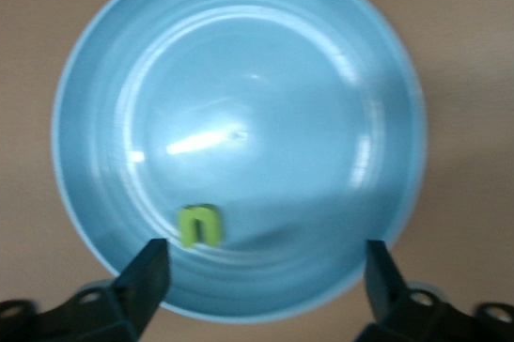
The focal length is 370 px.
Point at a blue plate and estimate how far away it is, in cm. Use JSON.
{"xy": [240, 101], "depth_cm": 21.7}
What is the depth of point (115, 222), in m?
0.21
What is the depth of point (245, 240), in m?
0.21
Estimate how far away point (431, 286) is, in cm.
21.7
